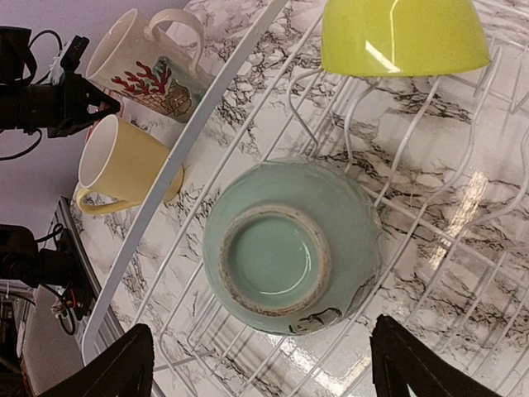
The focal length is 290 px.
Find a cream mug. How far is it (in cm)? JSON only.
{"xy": [136, 61], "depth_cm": 24.3}
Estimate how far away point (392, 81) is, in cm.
21.5
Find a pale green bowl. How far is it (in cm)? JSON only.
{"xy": [293, 231], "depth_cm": 12.6}
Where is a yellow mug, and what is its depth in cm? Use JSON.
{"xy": [121, 159], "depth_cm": 24.1}
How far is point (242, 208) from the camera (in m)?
0.139
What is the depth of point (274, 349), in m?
0.209
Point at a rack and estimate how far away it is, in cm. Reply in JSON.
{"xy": [208, 349], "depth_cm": 24.2}
